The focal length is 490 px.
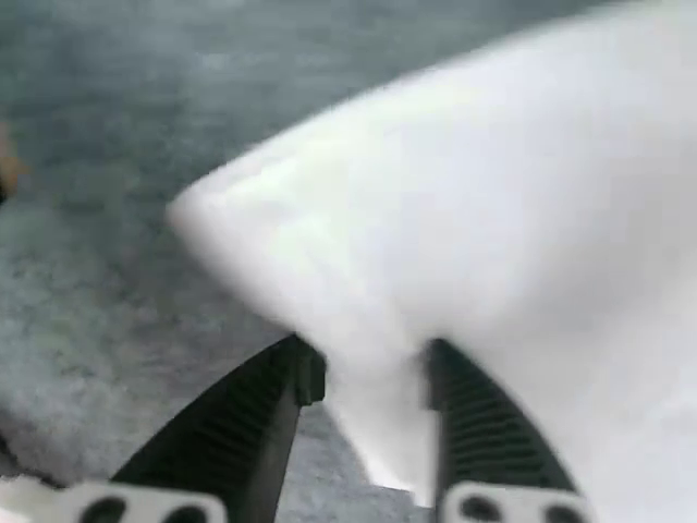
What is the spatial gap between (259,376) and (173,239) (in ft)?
0.115

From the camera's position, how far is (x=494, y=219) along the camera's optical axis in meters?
0.087

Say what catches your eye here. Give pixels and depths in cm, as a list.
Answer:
- white shirt [489, 219]: 8.7 cm

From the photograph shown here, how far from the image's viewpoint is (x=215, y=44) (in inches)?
2.92

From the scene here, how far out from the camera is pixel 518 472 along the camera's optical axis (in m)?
0.081

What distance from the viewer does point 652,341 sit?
0.098m

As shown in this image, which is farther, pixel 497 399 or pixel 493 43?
pixel 497 399

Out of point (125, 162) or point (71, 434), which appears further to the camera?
point (71, 434)

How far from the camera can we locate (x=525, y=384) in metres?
0.114

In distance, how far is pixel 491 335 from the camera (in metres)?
0.106

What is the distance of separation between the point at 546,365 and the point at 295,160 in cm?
7.0

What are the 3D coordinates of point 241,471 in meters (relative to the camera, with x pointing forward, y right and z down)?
(0.083, -0.020, 0.035)

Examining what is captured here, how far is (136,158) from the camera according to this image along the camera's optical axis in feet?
0.303

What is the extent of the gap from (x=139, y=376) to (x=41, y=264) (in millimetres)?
43

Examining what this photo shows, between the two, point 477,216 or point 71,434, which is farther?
point 71,434

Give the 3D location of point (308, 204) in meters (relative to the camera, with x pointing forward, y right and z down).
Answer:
(0.092, -0.010, -0.011)

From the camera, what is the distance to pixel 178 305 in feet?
0.394

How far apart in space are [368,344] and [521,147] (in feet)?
0.193
